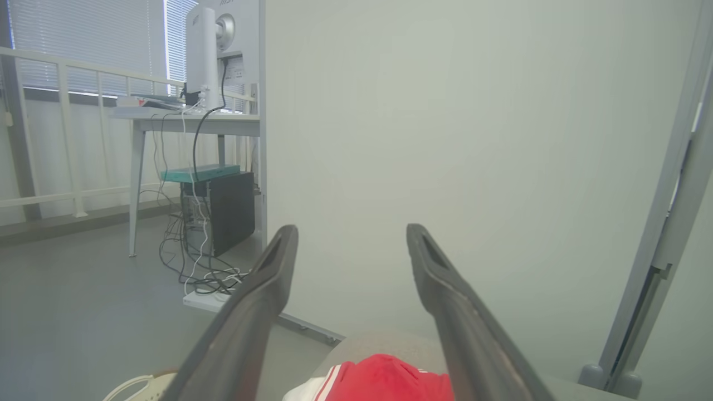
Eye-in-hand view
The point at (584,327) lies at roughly 0.59 meters from the camera.
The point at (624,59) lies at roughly 0.47 meters from the camera.
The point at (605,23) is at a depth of 0.47 meters.
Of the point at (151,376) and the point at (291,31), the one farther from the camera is the point at (291,31).
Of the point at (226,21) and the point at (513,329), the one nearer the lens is the point at (513,329).
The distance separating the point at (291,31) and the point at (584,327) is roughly 1.03 meters.
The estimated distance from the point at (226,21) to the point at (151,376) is 1.20 meters.
